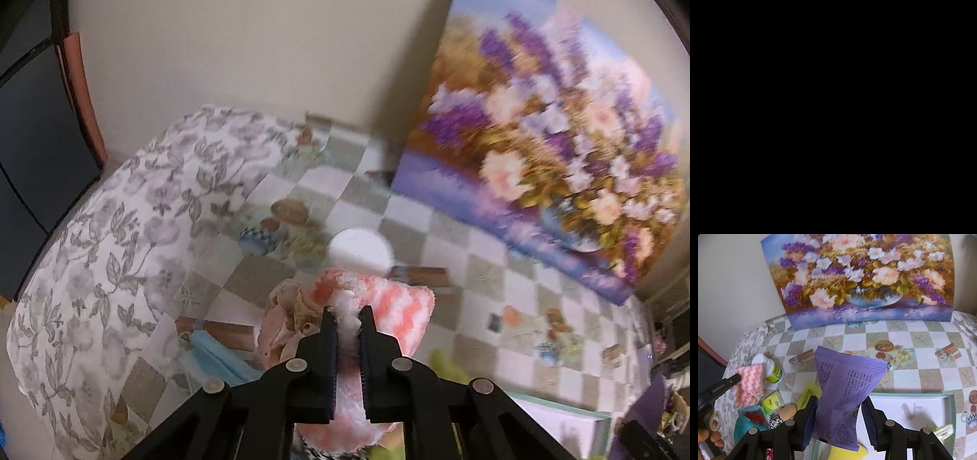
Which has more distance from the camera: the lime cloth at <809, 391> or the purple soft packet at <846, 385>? lime cloth
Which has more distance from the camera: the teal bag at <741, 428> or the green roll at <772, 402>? green roll
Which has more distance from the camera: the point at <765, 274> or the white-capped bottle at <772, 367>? point at <765, 274>
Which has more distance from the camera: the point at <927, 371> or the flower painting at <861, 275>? flower painting at <861, 275>
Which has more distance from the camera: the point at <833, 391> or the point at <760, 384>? point at <760, 384>
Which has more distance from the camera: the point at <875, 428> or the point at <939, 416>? point at <939, 416>
